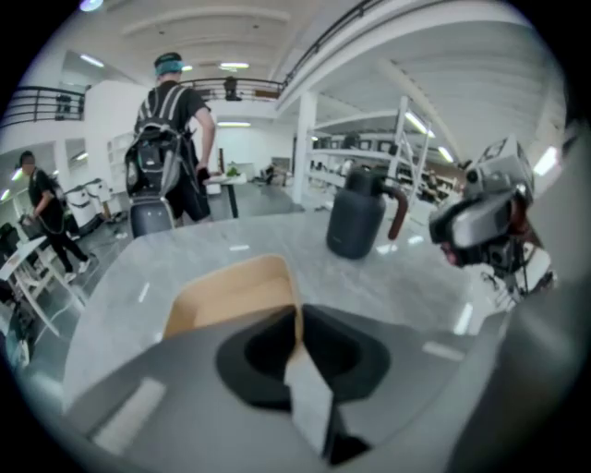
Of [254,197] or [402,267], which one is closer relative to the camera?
[402,267]

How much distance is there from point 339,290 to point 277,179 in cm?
527.2

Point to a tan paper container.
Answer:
[231,290]

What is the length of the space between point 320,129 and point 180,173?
225.2 cm

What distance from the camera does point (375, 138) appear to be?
1.175 m

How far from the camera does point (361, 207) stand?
274 mm

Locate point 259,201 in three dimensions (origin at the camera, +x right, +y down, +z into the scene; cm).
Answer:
(-81.4, -79.9, 300.3)

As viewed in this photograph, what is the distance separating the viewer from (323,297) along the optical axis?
248mm

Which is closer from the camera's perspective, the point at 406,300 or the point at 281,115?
the point at 406,300

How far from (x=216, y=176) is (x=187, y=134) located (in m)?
0.894

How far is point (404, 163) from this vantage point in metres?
1.053

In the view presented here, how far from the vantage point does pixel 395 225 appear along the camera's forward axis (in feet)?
0.831

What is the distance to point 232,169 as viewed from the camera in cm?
138.3

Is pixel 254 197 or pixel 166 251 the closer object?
pixel 166 251

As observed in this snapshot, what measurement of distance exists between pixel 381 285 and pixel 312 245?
20.7 centimetres

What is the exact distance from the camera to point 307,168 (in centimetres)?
256.6

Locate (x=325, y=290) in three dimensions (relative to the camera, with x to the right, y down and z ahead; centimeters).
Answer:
(6.0, 10.5, 26.2)

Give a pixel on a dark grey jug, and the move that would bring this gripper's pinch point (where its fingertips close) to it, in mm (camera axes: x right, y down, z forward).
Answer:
[355,217], offset (124, -97, 176)

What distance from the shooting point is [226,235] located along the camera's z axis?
0.405 m
